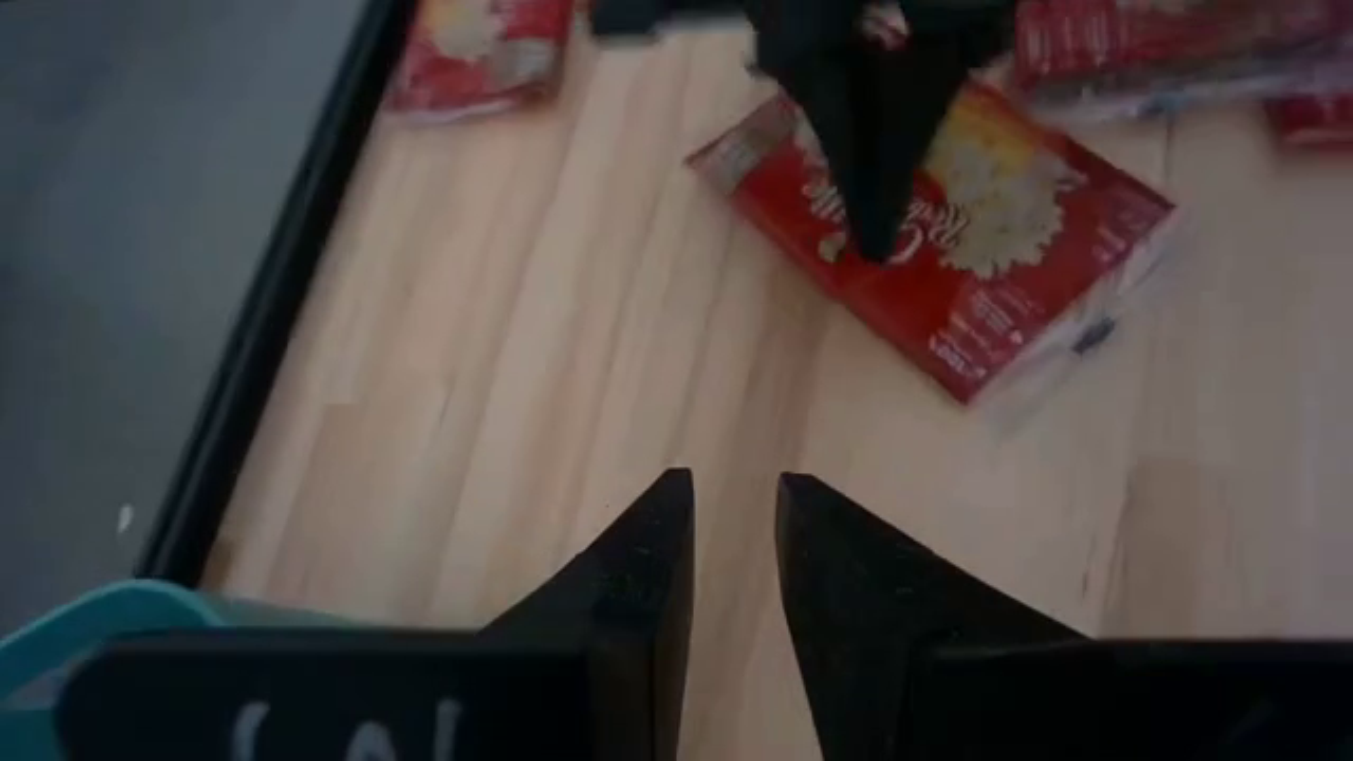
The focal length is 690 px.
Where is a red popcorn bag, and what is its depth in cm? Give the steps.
Location: (1011, 273)
Endpoints: (847, 305), (1012, 109)
Apparent size = √((1012 - 847)² + (305 - 109)²) = 256 px
Real size ≈ 10.0 cm
Depth = focal length × real size / apparent size = 690 × 10.0 / 256 = 27.0 cm
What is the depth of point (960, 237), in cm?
25.5
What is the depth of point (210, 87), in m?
1.819
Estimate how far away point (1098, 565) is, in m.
0.223
